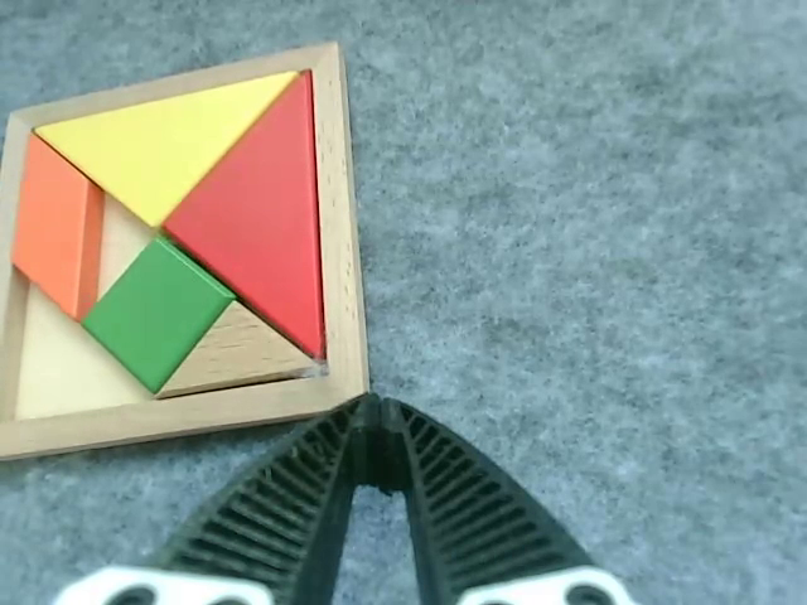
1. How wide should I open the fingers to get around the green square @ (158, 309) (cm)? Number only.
3.3
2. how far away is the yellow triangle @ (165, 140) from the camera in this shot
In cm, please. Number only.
17.8
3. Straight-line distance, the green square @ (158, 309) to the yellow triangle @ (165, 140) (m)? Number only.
0.056
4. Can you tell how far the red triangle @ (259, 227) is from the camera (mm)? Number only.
163
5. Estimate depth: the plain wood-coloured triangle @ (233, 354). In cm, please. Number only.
15.2
